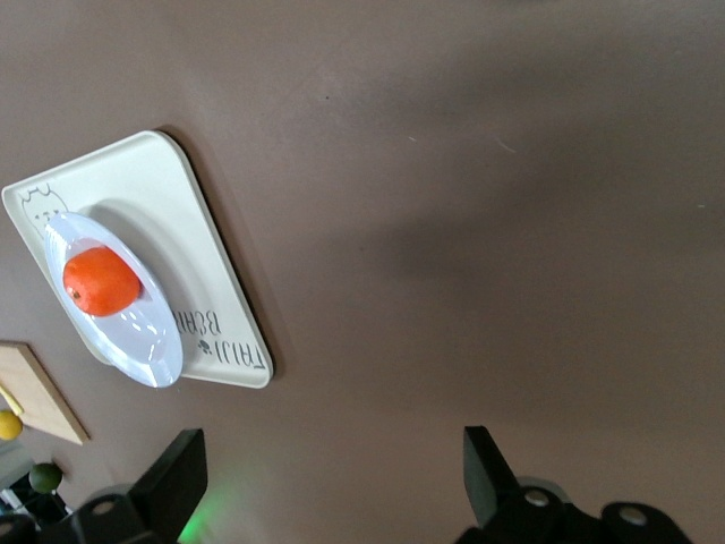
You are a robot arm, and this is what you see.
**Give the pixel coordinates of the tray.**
[194, 249]

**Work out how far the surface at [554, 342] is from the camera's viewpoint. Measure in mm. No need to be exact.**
279 mm

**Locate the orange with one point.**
[100, 282]

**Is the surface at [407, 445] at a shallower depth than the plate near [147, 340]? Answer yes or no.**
yes

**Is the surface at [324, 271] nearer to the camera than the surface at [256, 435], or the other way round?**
the surface at [324, 271]

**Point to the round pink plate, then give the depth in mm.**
I can't answer that: there isn't a round pink plate in the photo.

